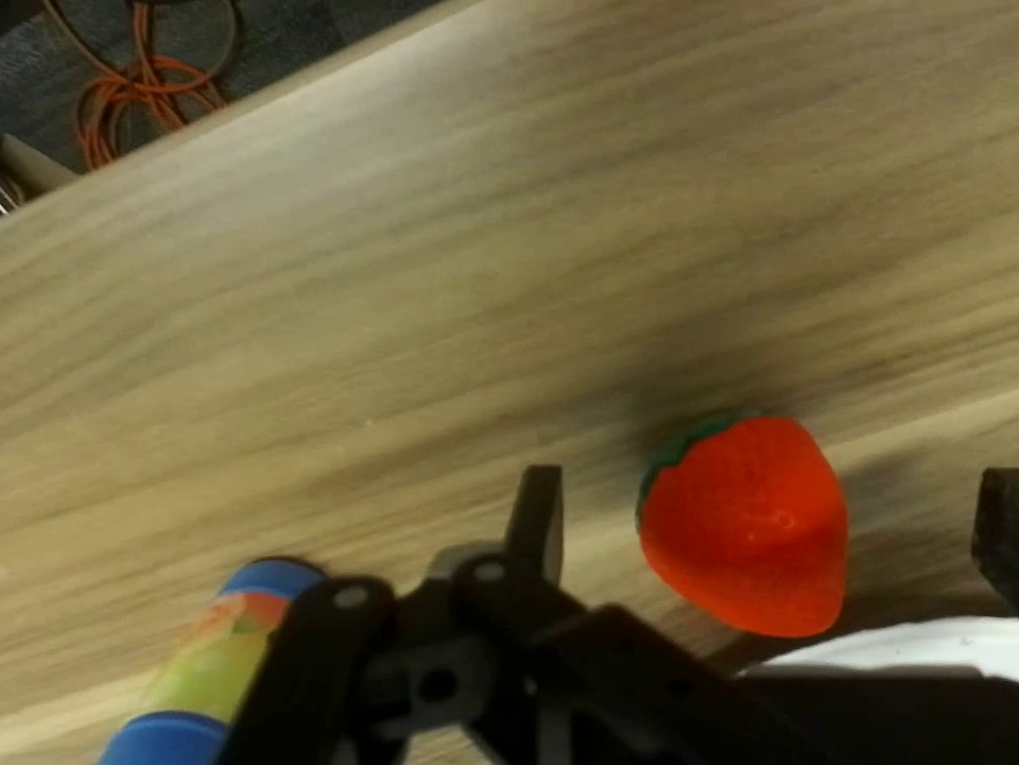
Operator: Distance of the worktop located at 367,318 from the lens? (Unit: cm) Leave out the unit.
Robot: 17.8
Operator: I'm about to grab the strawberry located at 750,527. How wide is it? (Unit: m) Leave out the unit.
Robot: 0.044
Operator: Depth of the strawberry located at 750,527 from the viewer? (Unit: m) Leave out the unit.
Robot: 0.153
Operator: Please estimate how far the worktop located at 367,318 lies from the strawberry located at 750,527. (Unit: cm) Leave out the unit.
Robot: 9.7
